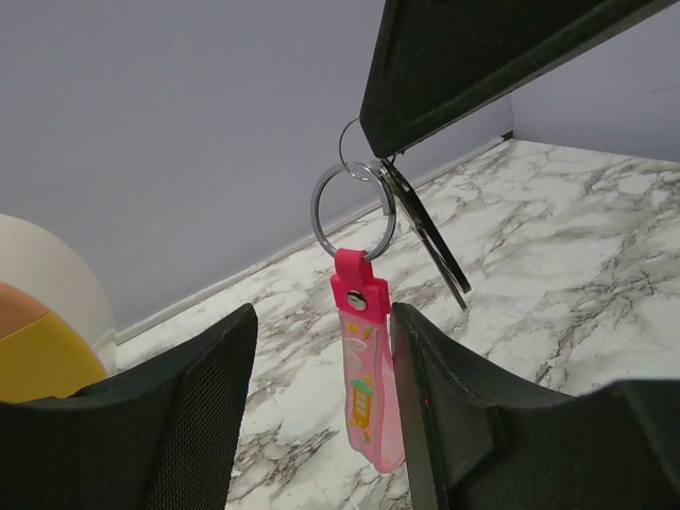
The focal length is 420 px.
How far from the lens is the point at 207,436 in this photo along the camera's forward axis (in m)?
0.091

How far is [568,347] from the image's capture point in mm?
353

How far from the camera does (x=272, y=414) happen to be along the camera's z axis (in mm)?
387

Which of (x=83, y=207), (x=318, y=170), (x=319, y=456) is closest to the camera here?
(x=319, y=456)

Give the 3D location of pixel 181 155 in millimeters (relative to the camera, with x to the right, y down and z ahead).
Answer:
(-221, -143, 563)

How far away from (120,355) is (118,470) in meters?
0.565

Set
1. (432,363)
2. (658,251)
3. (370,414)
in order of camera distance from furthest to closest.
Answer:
(658,251) → (370,414) → (432,363)

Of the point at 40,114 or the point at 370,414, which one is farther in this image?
the point at 40,114

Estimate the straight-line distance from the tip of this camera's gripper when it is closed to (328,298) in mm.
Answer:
371

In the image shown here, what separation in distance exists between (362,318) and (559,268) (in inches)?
14.81

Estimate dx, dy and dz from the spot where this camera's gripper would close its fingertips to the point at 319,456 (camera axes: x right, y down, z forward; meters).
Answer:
(-0.013, 0.140, 0.187)

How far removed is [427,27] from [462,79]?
0.013 metres

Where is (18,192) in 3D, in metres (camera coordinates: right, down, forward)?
(-0.391, -0.081, 0.494)

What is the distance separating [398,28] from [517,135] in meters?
0.818

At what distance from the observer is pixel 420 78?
0.300 ft

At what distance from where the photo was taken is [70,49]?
1.545 ft

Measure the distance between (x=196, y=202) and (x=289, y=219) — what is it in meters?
0.146

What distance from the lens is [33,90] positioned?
46.9cm

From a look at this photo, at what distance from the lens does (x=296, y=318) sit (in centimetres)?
50.1

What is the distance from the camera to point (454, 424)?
0.067 metres

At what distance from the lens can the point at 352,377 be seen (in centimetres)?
15.2

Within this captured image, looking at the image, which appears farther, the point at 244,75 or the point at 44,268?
the point at 244,75

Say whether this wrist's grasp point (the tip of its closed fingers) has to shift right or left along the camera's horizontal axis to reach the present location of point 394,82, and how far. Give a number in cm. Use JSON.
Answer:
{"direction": "right", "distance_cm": 1.9}

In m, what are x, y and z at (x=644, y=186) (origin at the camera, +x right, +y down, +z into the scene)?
(0.379, -0.094, 0.519)

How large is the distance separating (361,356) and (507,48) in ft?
0.333

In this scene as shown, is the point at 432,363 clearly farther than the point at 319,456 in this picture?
No

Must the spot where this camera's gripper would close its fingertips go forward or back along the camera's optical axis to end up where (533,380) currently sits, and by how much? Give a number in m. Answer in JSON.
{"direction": "forward", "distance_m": 0.187}
